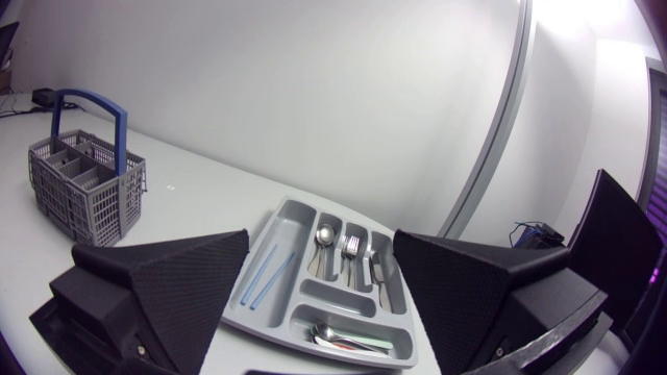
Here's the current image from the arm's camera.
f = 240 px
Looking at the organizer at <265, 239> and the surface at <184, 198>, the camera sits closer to the organizer at <265, 239>.
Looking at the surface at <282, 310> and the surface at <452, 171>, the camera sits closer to the surface at <282, 310>.
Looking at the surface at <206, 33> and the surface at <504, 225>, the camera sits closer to the surface at <206, 33>.
